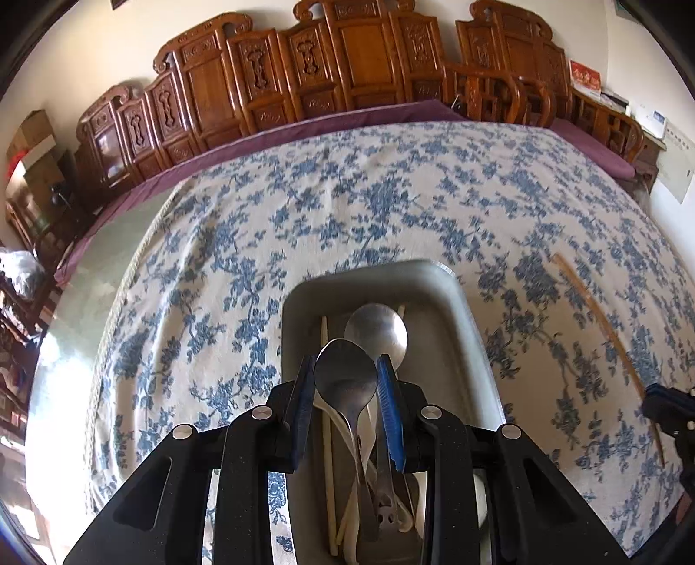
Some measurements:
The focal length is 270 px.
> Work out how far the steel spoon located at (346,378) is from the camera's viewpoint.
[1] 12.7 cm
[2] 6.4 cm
[1]
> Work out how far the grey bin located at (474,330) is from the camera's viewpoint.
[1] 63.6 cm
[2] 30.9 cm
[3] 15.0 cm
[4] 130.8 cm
[3]
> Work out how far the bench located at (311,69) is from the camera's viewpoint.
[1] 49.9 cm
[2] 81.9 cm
[2]
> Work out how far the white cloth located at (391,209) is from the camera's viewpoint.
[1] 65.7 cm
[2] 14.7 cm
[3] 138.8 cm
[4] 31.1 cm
[4]
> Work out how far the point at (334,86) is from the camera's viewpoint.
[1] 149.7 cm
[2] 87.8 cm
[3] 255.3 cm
[2]
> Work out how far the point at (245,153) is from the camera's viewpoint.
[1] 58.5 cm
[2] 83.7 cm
[2]
